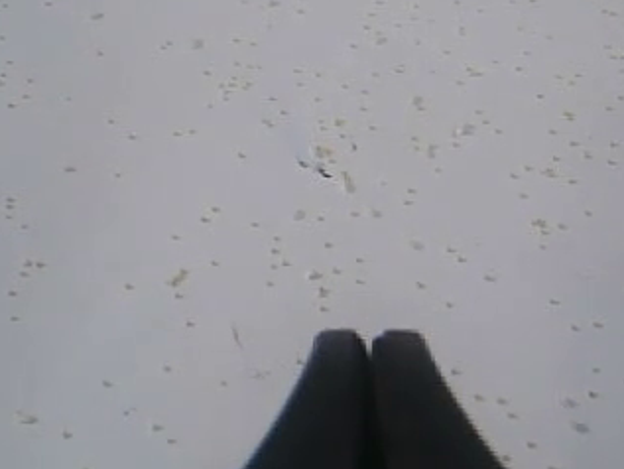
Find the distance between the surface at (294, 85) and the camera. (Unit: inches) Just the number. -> 13.9
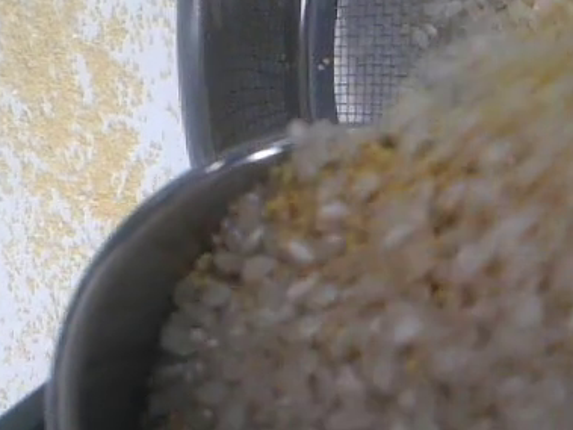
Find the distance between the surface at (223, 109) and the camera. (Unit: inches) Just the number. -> 7.2
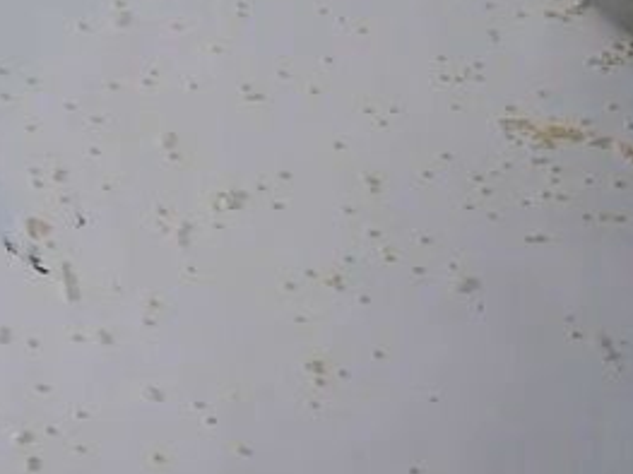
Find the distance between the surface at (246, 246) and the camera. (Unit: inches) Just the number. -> 11.7
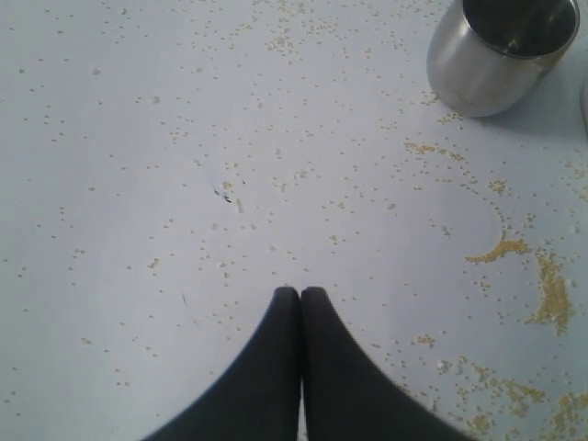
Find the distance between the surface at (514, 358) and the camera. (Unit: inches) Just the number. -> 10.5
